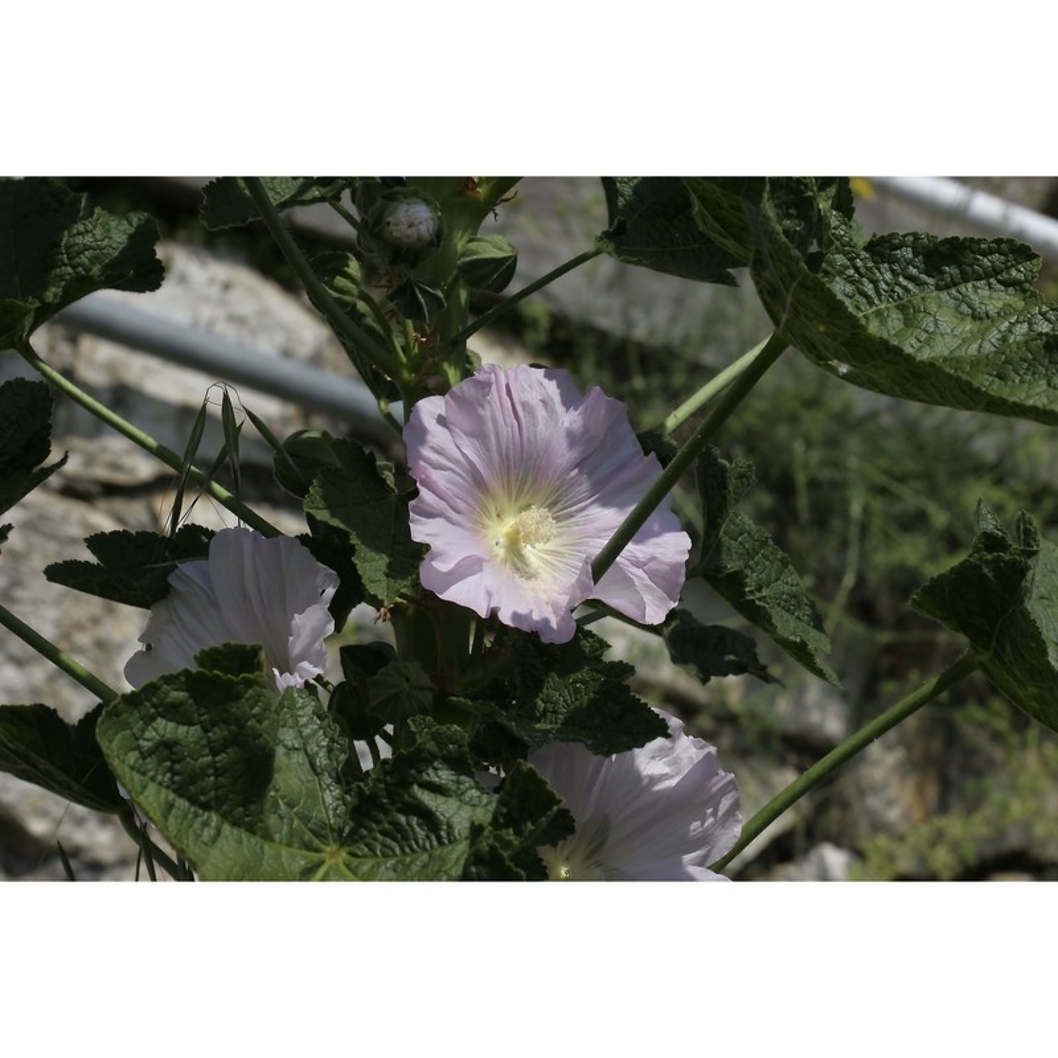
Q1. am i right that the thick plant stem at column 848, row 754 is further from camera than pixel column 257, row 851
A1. yes

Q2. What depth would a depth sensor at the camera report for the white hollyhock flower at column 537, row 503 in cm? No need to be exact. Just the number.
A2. 63

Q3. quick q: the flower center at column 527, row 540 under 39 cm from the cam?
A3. no

